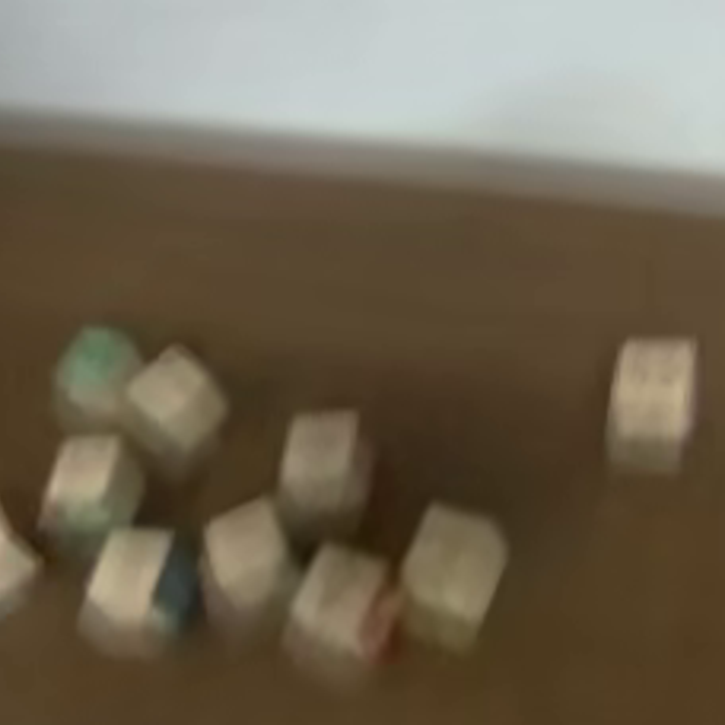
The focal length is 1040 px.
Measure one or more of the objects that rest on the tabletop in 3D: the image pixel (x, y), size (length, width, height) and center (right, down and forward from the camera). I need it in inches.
wooden cube: [341, 618], [1.9, 1.7, 1.2], [-0.3, 4.1, 16.4] in
wooden cube: [456, 561], [1.8, 1.3, 1.2], [1.5, 3.5, 16.2] in
wooden cube: [141, 593], [2.2, 1.5, 1.2], [-3.9, 4.0, 17.8] in
wooden cube: [653, 395], [1.7, 1.4, 1.3], [4.9, 0.7, 17.3] in

